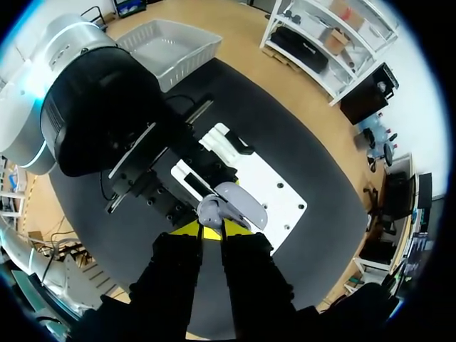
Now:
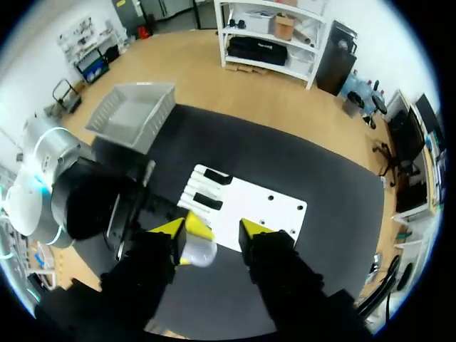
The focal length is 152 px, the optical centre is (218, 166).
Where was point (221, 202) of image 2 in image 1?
[235, 170]
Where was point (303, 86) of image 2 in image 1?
[327, 100]
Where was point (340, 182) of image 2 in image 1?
[338, 200]
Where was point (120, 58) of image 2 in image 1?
[161, 3]
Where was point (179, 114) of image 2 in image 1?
[215, 68]
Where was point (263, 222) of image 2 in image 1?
[266, 206]
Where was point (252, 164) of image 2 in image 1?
[273, 145]
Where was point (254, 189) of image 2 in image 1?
[268, 170]
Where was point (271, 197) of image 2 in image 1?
[281, 185]
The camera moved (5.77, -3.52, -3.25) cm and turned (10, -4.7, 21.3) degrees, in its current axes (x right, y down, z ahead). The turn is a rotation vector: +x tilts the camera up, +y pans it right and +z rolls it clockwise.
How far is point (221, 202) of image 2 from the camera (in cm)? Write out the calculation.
Match in image 1: (235, 170)
Lens distortion: small
Corrected for the turn = (235, 170) rotated by (-10, 4.7, -21.3) degrees = (253, 188)
Shift in x = 253 - 221 = 32 px
Pixels from centre = 253 - 218 = 35 px
Depth = (focal length × move right - pixels from centre × move ahead) / shift = (152 × 5.77 - 35 × (-3.25)) / 32 = (877.04 - (-113.75)) / 32 = 990.79 / 32 = 31.0 cm
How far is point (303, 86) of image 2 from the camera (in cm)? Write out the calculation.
Match in image 1: (327, 100)
Lens distortion: too large to triangulate
Depth by eye ≈ 145.3 cm
